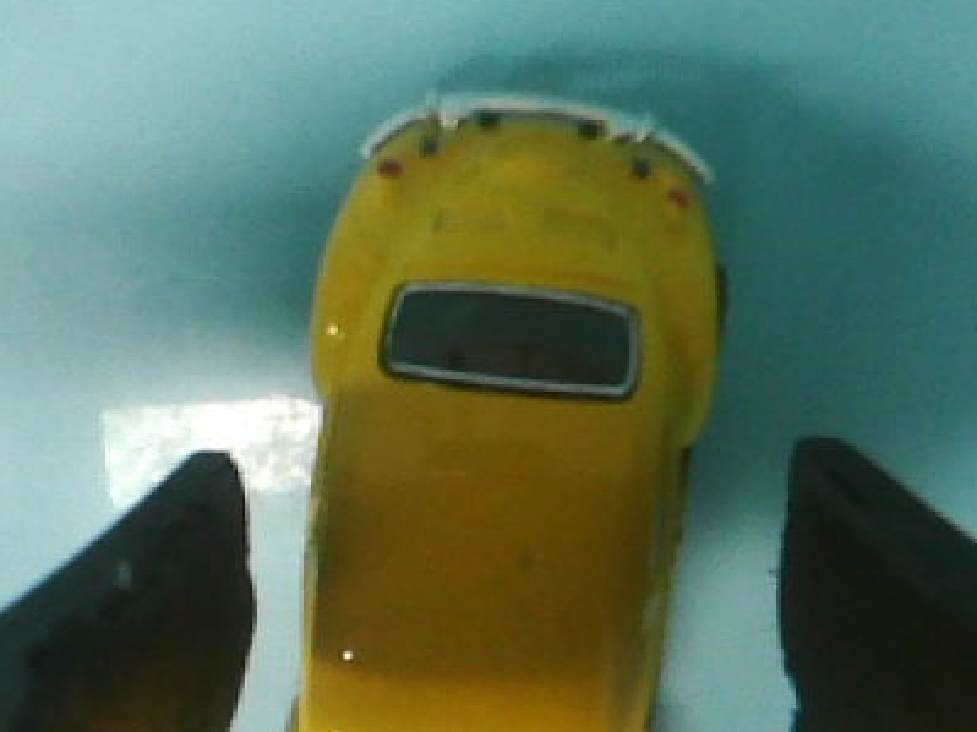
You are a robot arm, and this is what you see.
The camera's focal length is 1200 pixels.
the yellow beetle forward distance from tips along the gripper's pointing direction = 8 mm
